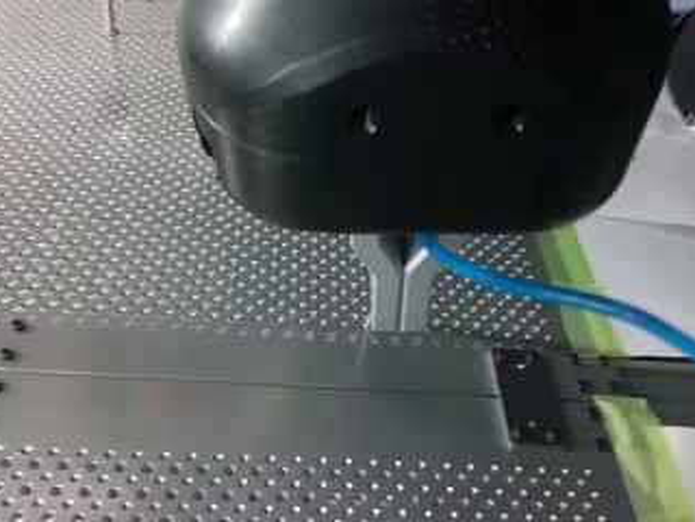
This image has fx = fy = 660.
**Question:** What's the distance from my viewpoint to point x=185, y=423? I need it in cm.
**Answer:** 52.0 cm

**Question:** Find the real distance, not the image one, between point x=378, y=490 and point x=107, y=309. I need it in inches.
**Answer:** 11.2 in

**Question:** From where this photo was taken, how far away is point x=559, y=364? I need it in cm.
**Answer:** 61.6 cm

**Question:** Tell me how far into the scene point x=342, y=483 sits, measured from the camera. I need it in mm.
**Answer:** 502 mm

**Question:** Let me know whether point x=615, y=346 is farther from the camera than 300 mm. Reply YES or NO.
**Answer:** YES

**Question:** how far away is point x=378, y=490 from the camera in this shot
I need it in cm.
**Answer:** 50.2 cm

